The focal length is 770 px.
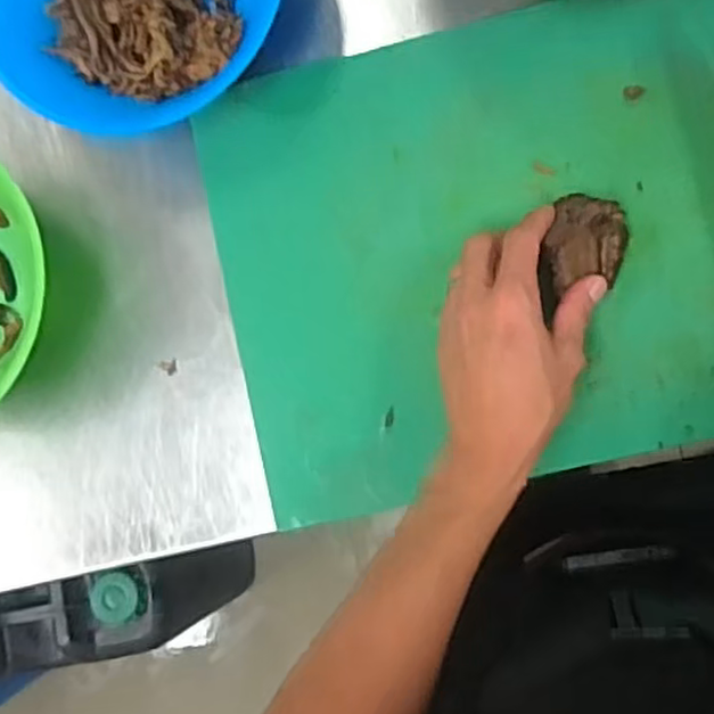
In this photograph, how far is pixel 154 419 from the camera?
0.583m

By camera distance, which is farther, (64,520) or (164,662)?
(164,662)

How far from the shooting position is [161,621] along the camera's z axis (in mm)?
1123

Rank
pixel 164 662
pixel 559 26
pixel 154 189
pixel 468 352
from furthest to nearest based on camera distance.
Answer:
pixel 164 662
pixel 154 189
pixel 559 26
pixel 468 352

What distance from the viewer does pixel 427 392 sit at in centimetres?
52.4

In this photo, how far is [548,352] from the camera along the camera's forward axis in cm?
43.0

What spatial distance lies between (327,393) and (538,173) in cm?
20.7

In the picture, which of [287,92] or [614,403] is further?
[287,92]

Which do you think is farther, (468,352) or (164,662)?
(164,662)

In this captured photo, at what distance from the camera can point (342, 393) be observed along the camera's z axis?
0.534 m

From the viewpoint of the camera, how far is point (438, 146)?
0.528m

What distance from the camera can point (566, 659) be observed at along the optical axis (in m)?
0.341

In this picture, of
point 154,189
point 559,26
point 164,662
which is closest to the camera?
point 559,26

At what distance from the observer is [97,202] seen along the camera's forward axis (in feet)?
1.981

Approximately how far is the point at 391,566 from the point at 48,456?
0.309 metres

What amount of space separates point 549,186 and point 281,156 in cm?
18.8

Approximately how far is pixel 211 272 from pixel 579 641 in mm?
363

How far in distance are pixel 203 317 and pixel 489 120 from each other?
0.246m

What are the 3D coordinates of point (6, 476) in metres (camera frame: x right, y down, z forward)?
(-0.252, 0.088, 0.608)

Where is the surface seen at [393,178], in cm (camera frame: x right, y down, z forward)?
(2.8, -12.3, 53.5)

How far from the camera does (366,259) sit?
0.538m

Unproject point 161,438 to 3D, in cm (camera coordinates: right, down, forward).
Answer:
(-13.7, 5.9, 58.2)

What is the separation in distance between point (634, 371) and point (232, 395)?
28.2cm
